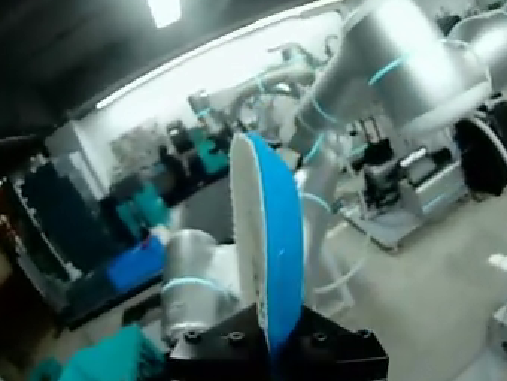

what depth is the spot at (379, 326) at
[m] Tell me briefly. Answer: 1.38 m or so.
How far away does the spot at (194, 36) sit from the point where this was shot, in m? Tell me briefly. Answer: It's 5.48 m away.
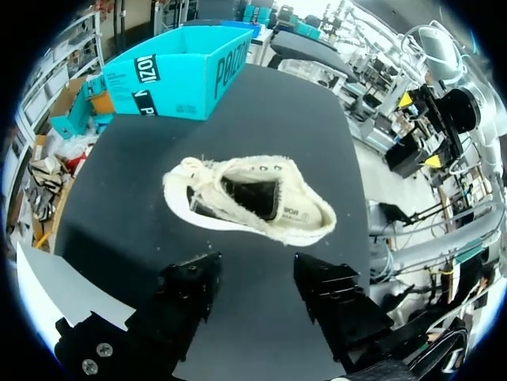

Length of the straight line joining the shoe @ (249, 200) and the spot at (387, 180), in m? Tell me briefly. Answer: 2.14 m
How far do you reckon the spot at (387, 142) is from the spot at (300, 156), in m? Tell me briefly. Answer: It's about 2.01 m.
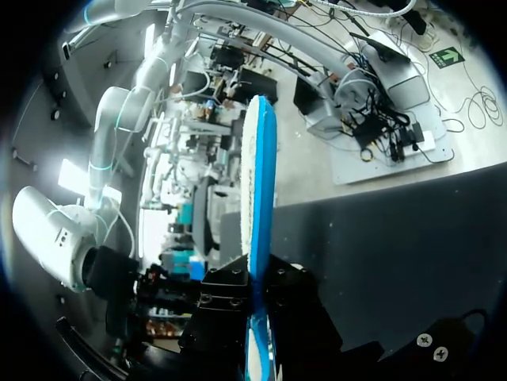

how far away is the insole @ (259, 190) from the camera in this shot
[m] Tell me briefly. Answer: About 0.08 m from the camera.
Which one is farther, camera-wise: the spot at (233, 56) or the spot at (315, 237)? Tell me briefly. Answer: The spot at (233, 56) sits farther back.
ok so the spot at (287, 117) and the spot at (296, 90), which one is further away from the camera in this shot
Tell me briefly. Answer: I think the spot at (287, 117).
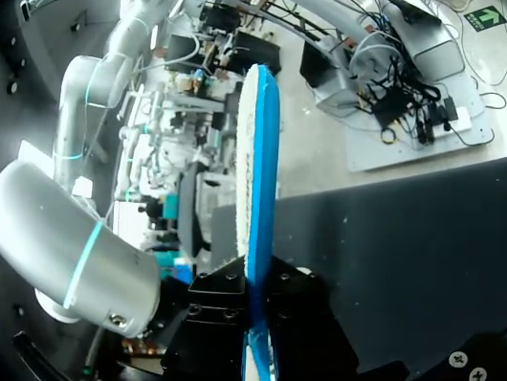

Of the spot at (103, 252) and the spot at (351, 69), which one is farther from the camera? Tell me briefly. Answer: The spot at (351, 69).
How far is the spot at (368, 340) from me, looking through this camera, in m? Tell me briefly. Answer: Its depth is about 0.17 m.
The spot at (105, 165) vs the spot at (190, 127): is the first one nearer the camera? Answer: no
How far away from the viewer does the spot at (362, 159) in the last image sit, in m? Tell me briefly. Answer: About 0.91 m from the camera.
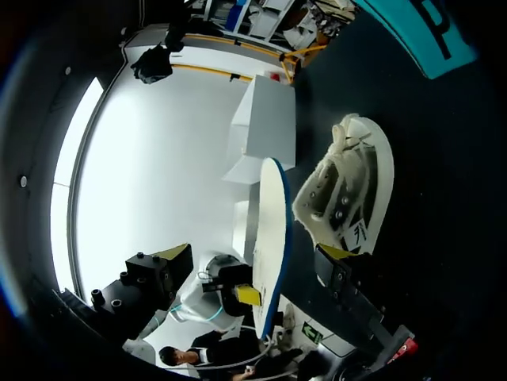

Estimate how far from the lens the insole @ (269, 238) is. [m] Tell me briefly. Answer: 0.17 m from the camera.
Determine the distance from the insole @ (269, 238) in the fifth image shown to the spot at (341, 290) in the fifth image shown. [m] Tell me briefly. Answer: It's about 0.11 m.
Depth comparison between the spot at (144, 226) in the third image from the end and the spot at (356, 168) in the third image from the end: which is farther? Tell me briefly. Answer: The spot at (144, 226) in the third image from the end, it's more distant.
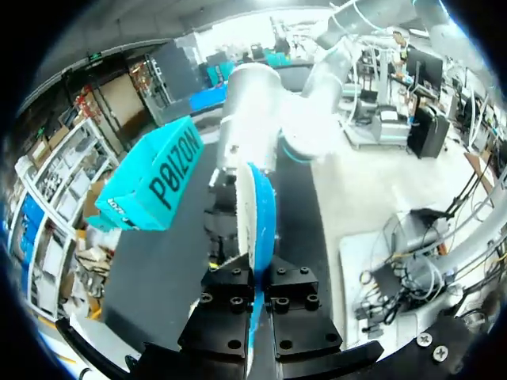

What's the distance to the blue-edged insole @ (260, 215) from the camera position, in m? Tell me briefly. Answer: Estimated at 0.09 m.
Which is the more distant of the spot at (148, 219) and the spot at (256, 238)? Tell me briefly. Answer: The spot at (148, 219).
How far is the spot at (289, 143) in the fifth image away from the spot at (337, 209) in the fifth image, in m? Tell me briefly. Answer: Best guess: 0.31 m.
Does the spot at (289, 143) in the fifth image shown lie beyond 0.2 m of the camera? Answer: yes
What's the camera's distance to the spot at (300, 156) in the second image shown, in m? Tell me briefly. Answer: 0.35 m or so.
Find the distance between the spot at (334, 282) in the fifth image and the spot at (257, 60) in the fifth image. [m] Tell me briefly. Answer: Close to 2.30 m.
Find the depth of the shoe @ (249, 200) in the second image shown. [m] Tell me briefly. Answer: About 0.21 m.
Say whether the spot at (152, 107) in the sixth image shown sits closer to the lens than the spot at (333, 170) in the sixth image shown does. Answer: no
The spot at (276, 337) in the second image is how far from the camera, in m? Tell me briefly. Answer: 0.19 m or so.
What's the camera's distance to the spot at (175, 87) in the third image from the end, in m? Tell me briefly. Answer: Looks like 1.95 m.
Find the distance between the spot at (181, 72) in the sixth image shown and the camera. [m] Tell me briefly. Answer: It's about 1.20 m away.
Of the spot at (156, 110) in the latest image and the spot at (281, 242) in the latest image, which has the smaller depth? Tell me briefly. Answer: The spot at (281, 242) in the latest image is in front.
